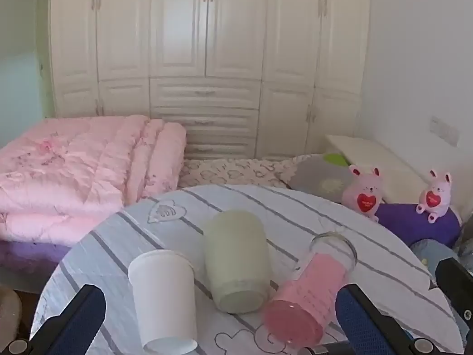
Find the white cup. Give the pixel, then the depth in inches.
(162, 302), 10 in
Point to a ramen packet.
Ramen packet not found
